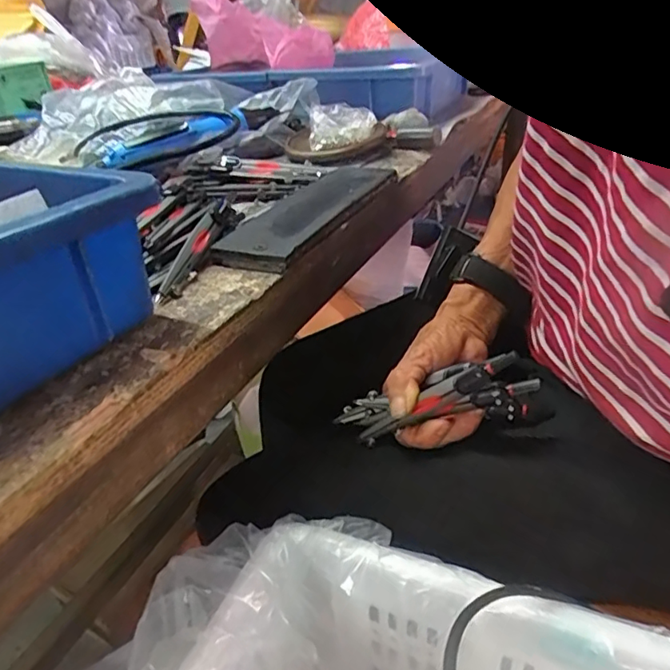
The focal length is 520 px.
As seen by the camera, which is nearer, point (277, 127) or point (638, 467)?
point (638, 467)

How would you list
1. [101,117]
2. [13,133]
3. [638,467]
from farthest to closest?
[13,133]
[101,117]
[638,467]

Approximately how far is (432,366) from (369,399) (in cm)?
5.0

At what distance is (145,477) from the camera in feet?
0.827

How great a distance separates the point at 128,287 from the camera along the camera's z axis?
0.871 feet

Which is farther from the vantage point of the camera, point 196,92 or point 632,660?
point 196,92

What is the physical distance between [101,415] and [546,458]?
256 millimetres

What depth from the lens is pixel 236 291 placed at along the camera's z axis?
0.319 m

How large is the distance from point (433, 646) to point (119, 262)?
0.290m

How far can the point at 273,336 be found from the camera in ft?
1.109

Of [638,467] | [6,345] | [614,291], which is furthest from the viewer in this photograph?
[638,467]

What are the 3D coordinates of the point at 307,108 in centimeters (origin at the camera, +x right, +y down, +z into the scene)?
(-3.5, -29.1, 68.0)

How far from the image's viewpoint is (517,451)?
0.336 meters

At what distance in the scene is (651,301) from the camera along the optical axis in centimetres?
22.3

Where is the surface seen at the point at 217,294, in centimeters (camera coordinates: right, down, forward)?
(-7.1, -2.4, 31.8)

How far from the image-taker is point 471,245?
0.438m

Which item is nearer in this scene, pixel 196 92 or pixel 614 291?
pixel 614 291

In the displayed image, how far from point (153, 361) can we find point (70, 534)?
84mm

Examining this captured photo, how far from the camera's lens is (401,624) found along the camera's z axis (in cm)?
32.7

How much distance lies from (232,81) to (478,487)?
0.586 m

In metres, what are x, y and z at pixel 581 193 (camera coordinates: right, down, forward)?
(0.126, -0.072, 0.267)

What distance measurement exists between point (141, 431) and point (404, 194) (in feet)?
1.199

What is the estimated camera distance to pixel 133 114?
2.023 ft
